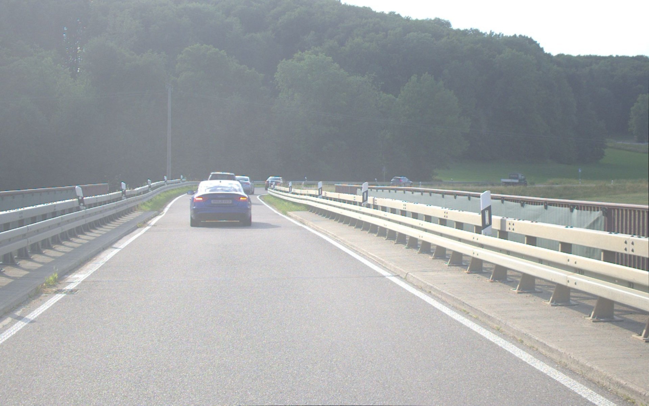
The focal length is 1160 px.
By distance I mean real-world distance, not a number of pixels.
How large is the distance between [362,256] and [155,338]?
9.36 metres

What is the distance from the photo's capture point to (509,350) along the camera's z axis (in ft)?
31.0

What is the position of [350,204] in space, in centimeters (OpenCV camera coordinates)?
(74, 15, 3117)

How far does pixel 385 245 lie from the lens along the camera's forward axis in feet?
67.6

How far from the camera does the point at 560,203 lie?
15797 mm

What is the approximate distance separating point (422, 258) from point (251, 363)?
8.88 m

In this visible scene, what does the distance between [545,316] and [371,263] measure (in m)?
7.26

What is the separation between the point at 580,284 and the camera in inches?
477

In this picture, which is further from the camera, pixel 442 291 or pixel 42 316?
pixel 442 291

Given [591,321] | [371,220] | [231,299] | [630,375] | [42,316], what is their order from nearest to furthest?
1. [630,375]
2. [591,321]
3. [42,316]
4. [231,299]
5. [371,220]

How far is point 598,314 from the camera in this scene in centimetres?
1076

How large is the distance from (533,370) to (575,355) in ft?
1.86

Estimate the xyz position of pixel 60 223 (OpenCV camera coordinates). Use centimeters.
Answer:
(-456, 42, 2017)

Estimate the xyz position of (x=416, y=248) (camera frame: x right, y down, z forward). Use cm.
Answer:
(159, 83, 1950)

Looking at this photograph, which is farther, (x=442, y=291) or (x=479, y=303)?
(x=442, y=291)

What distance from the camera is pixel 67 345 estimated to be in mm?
9798

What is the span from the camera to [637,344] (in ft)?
29.2

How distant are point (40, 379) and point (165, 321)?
319 centimetres

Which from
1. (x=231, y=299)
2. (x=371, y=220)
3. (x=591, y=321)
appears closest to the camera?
(x=591, y=321)

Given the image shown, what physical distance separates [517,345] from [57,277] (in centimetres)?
790

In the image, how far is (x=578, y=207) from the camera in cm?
1494

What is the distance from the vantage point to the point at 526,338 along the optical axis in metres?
10.0

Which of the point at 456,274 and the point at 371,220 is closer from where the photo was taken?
the point at 456,274
